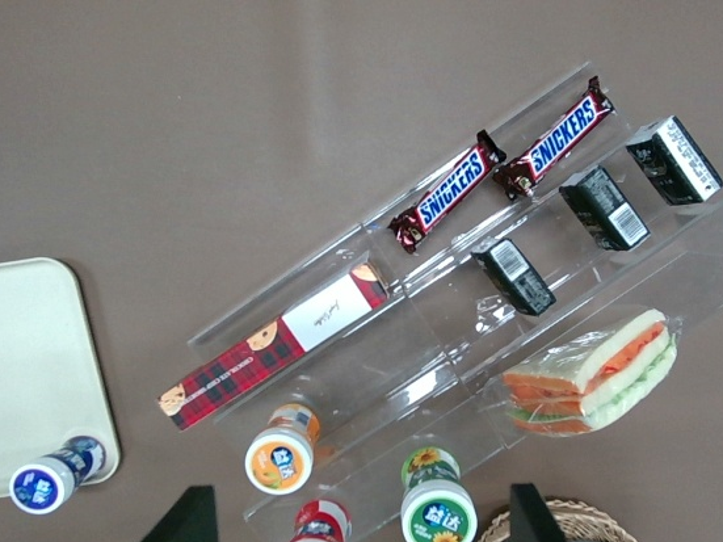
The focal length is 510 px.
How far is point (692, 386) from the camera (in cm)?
59.6
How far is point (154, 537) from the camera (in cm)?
11.2
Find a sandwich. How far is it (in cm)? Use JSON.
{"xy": [579, 386], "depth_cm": 33.0}
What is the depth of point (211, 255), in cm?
56.3
